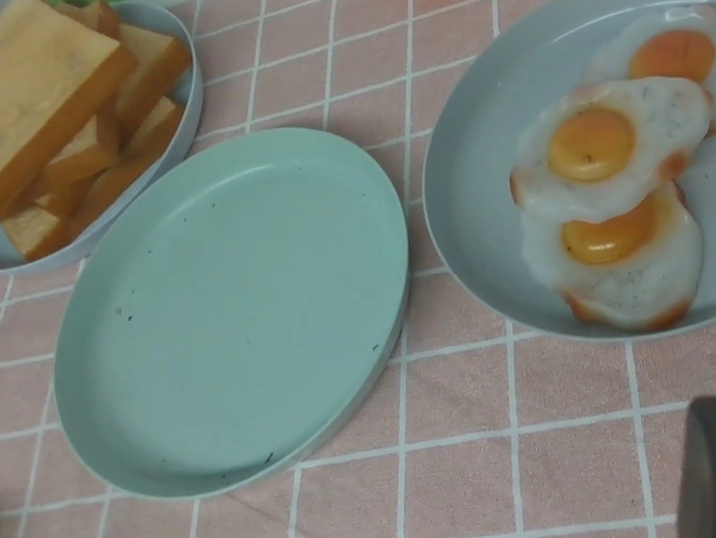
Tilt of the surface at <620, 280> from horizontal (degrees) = 6
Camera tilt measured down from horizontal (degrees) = 49
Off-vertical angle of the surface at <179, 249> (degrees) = 88
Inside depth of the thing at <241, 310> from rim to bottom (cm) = 1.7
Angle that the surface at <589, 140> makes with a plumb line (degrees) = 86
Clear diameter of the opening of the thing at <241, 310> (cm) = 17.6
